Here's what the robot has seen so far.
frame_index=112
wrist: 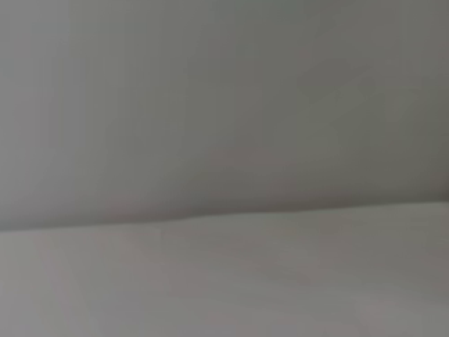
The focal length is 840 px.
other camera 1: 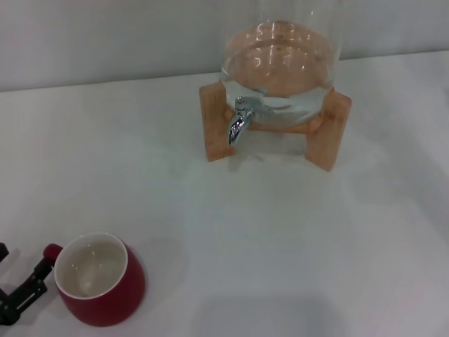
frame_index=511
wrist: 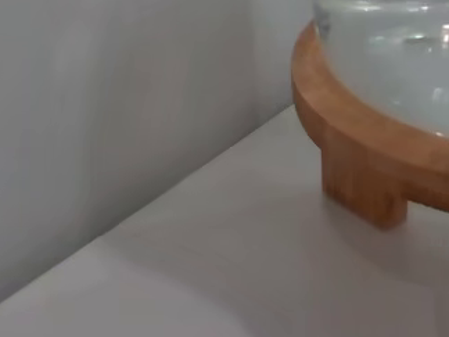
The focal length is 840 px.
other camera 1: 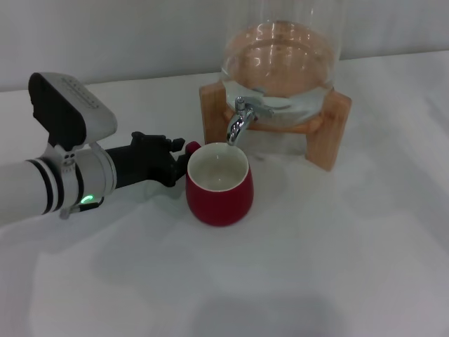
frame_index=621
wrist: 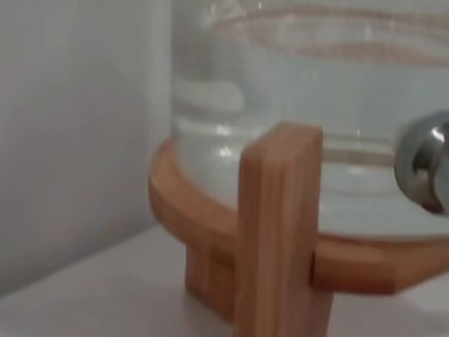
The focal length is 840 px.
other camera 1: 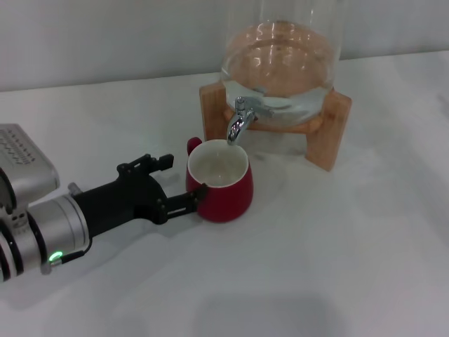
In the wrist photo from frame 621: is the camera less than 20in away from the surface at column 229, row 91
Yes

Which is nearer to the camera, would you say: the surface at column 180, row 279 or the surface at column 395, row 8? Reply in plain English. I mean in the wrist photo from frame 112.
Closer: the surface at column 180, row 279

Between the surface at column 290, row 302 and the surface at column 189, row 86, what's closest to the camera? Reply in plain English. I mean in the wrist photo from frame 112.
The surface at column 290, row 302, by the look of it.

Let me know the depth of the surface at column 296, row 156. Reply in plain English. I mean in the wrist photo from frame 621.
9.3in from the camera.

